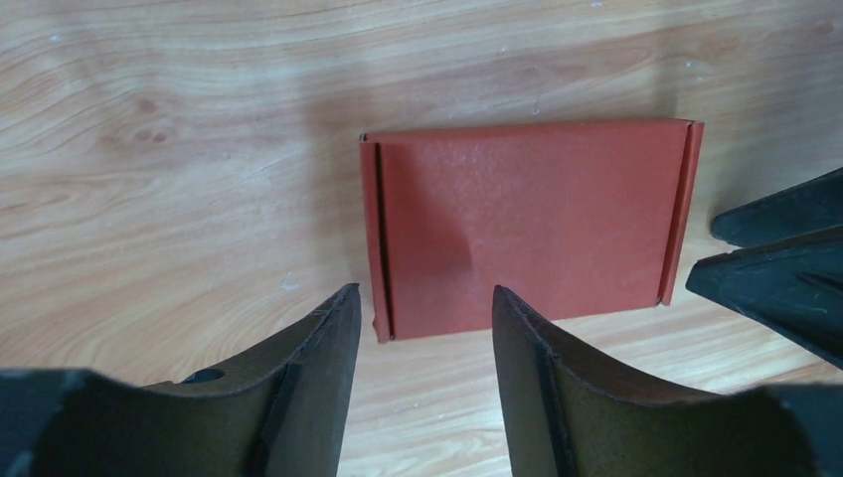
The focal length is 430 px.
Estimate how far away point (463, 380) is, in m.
0.217
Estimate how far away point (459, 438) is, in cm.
23.1
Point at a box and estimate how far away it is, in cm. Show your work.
Position in the image: (540, 209)
Endpoints: (367, 238), (687, 213)
Apparent span = sqrt((687 - 367)^2 + (238 - 213)^2) = 321 px
True span: about 12.8 cm
Depth = focal length * true span / apparent span = 430 * 12.8 / 321 = 17.1 cm
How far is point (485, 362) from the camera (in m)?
0.216
